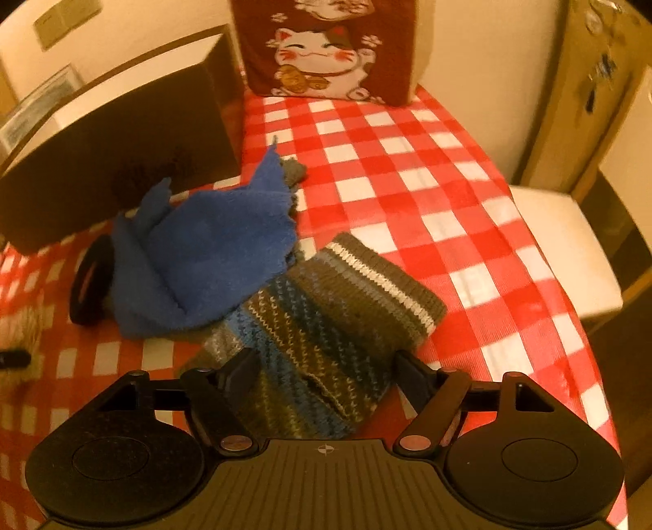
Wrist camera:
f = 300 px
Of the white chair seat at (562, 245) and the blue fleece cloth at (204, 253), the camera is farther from the white chair seat.
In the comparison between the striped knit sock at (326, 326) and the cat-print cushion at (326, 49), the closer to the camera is the striped knit sock.
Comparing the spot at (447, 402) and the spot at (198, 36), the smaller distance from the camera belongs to the spot at (447, 402).
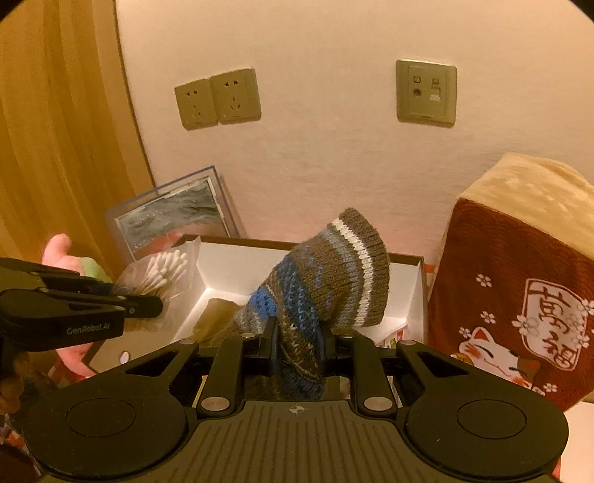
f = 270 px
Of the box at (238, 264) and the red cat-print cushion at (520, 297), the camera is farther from the box.
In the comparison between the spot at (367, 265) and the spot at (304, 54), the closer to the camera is the spot at (367, 265).
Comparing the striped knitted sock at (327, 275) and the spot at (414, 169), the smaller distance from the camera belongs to the striped knitted sock at (327, 275).
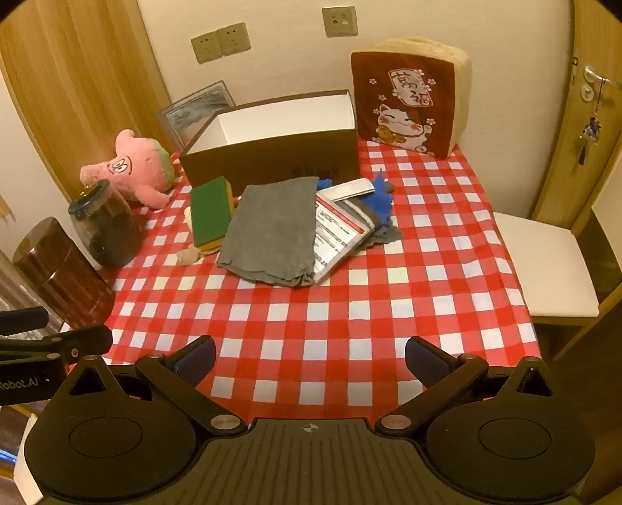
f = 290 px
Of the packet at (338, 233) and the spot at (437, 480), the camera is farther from the packet at (338, 233).
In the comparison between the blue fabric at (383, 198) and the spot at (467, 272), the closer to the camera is the spot at (467, 272).
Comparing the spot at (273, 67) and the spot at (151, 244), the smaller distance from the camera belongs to the spot at (151, 244).
